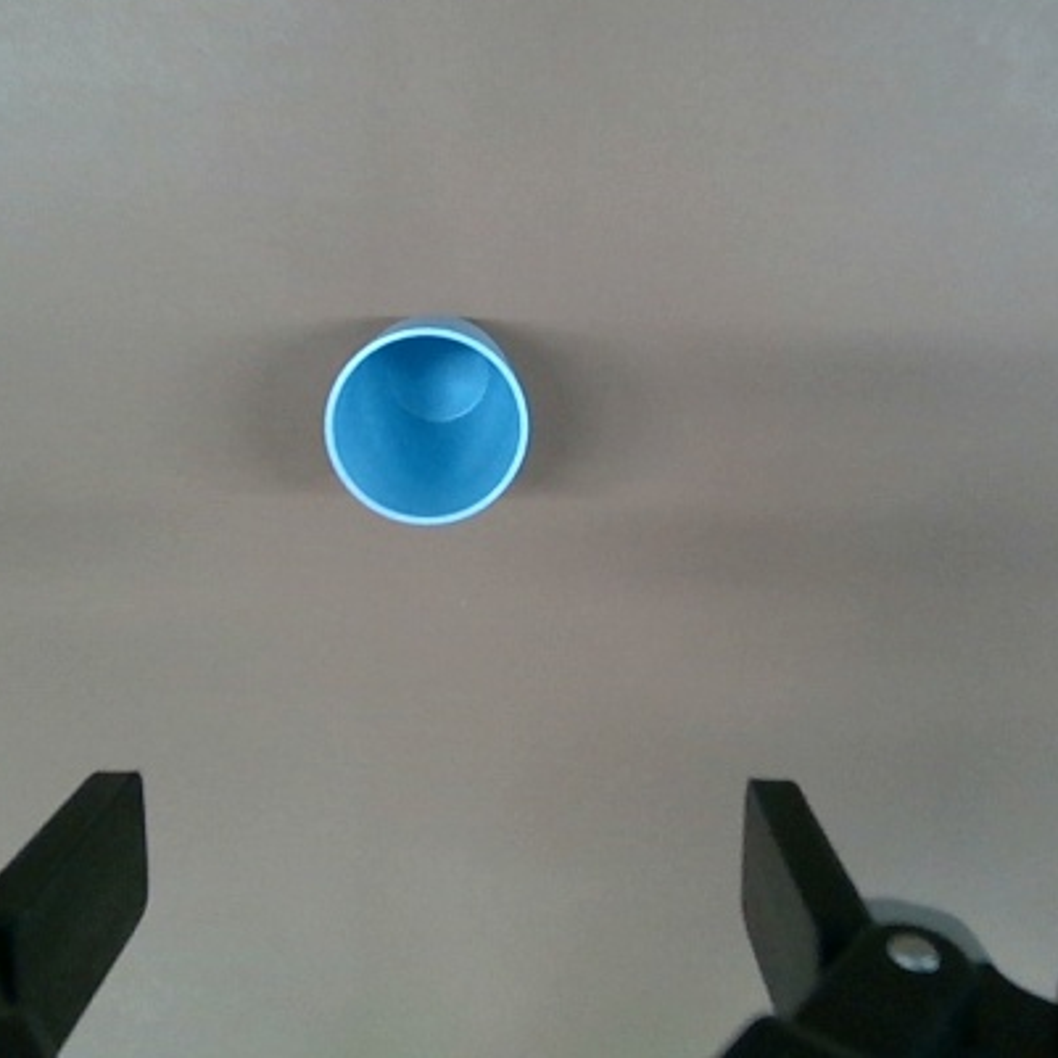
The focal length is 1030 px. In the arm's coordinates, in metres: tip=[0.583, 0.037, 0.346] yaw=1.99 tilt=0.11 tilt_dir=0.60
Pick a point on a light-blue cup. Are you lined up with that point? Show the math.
Light-blue cup: pixel (428, 426)
Where the gripper would land: (476, 393)
Offset right in the picture ~ -0.024 m
Offset up in the picture ~ -0.014 m
Picture right, in the arm's axes = (cos(yaw), sin(yaw)) = (cos(1.99), sin(1.99)) = (-0.407, 0.913)
Picture up, in the arm's axes = (-sin(yaw), cos(yaw)) = (-0.913, -0.407)
Move = offset right * picture right + offset up * picture up = -0.024 * (-0.407, 0.913) + (-0.014) * (-0.913, -0.407) = (0.023, -0.016) m
New position = tip + move = (0.583, 0.037) + (0.023, -0.016) = (0.606, 0.021) m
Length of the move = sqrt(0.023**2 + (-0.016)**2) = 0.028 m
Lined up (within 0.02 m)? 0.028 >= 0.02, so no
